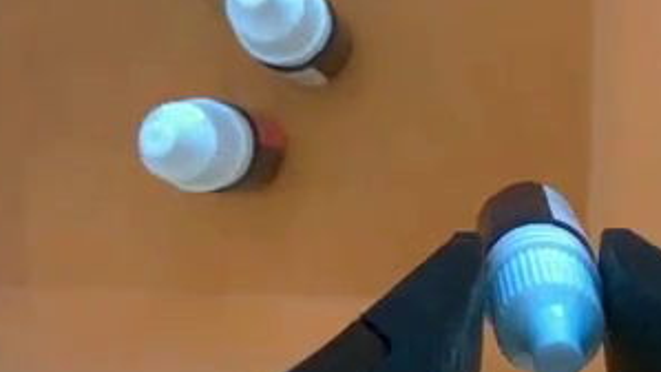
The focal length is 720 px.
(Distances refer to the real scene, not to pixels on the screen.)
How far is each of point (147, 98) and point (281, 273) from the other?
0.166 feet

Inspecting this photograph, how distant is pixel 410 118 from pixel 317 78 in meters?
0.022

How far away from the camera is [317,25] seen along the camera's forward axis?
136 millimetres

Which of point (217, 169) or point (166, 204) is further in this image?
point (166, 204)

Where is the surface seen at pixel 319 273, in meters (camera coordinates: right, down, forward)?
(-0.002, 0.019, 0.164)

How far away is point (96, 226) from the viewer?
0.571 ft

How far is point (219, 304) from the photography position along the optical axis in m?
0.168

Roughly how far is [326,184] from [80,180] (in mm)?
56

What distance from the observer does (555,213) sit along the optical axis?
0.102 meters

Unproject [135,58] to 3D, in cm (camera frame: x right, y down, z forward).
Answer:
(-4.4, -2.9, 17.4)

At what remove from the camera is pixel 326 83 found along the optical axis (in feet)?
0.539

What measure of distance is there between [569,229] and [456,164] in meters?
0.063

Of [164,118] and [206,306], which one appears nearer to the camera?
[164,118]

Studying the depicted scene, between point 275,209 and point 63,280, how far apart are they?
0.163 feet

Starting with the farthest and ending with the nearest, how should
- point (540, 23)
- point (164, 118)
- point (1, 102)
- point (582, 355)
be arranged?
point (1, 102), point (540, 23), point (164, 118), point (582, 355)

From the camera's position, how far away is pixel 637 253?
0.091 m

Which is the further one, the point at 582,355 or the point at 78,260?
the point at 78,260

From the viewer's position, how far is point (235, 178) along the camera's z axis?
5.71 inches

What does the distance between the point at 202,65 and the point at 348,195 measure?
0.148 ft

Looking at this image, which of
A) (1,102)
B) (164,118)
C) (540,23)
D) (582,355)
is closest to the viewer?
(582,355)

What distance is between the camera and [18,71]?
179 mm

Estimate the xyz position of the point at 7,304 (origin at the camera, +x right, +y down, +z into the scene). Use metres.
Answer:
(-0.070, 0.026, 0.177)

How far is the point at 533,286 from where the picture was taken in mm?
88
